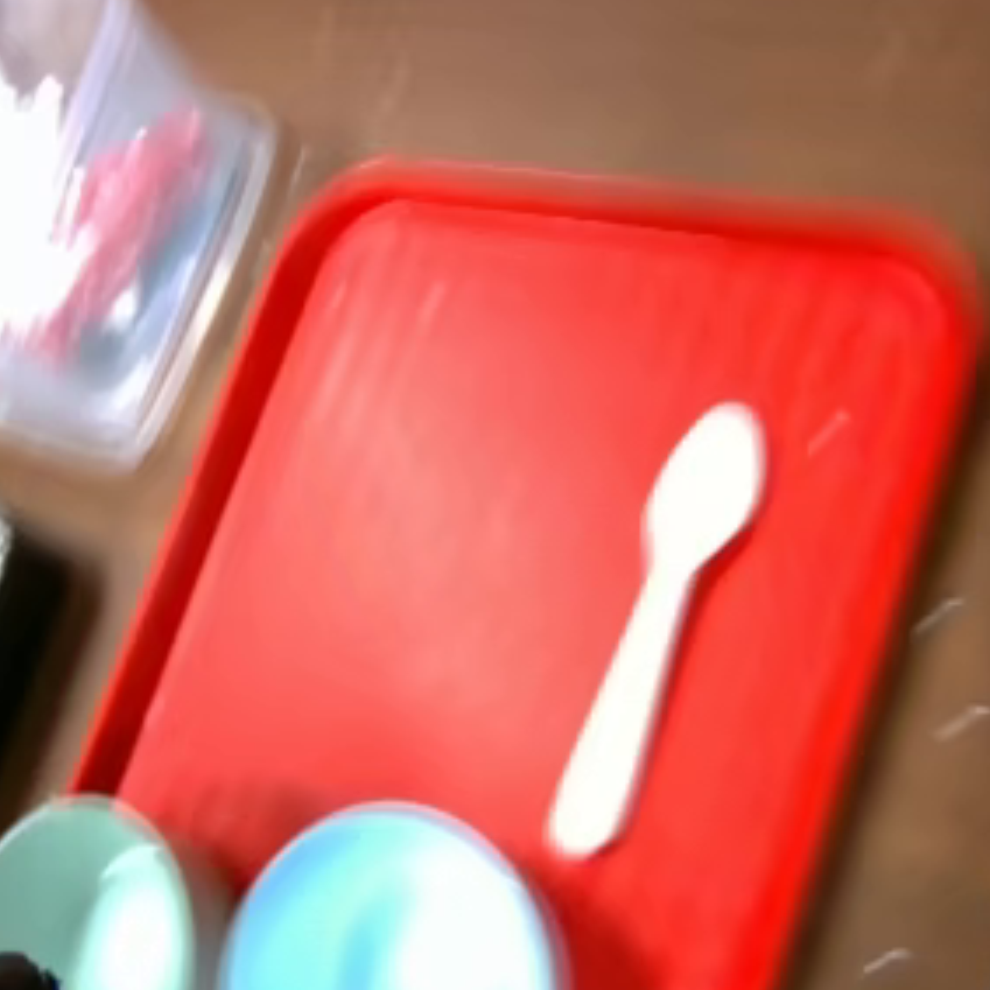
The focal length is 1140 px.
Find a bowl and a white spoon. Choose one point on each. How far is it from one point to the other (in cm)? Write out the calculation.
Bowl: at (393, 988), depth ≈ 40.7 cm
White spoon: at (704, 498), depth ≈ 39.7 cm
Difference across the image ≈ 20.6 cm
Depth difference = 40.7 - 39.7 = 1.0 cm
Straight-line distance = √(difference across the image² + depth difference²) = √(20.6² + 1.0²) = 20.6 cm
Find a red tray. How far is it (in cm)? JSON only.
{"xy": [508, 323], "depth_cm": 45.9}
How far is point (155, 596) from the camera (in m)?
0.488
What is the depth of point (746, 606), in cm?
39.1
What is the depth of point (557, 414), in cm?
44.0
